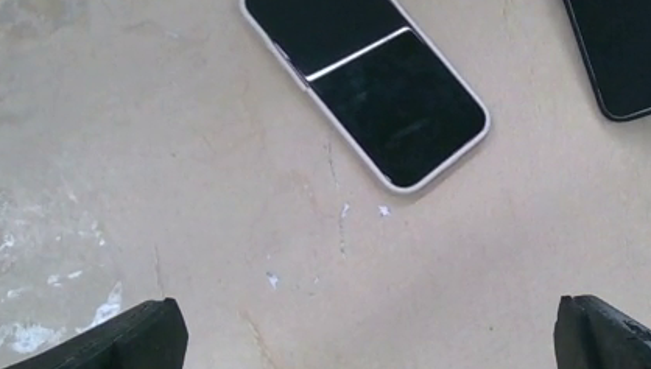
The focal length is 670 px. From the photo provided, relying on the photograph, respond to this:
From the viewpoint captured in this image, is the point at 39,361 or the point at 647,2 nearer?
the point at 39,361

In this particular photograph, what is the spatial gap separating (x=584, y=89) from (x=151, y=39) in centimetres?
25.5

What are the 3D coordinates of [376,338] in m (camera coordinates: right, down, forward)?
(0.028, 0.083, 0.356)

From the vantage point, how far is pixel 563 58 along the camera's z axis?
0.396 meters

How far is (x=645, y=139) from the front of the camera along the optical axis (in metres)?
0.386

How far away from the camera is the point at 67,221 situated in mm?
366

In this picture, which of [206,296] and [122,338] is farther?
[206,296]

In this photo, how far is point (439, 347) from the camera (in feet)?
1.168

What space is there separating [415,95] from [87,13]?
18.9cm

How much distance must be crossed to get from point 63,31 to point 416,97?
0.199 m

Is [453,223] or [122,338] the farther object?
[453,223]

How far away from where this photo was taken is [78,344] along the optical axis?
0.114 m

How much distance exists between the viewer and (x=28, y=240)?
364 mm

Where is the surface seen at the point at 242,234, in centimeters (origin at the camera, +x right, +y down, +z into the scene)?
(-4.3, 2.7, 36.7)

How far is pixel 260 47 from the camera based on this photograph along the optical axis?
39.2 cm

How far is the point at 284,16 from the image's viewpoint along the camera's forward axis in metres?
0.384

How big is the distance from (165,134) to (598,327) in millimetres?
297

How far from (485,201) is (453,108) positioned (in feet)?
0.184

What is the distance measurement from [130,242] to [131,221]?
11 millimetres

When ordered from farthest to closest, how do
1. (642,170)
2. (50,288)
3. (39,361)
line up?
1. (642,170)
2. (50,288)
3. (39,361)

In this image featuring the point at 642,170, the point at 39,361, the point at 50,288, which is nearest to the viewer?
the point at 39,361

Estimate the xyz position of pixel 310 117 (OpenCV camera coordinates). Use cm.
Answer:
(-0.7, -3.8, 38.3)

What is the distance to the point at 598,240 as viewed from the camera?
37.2 cm
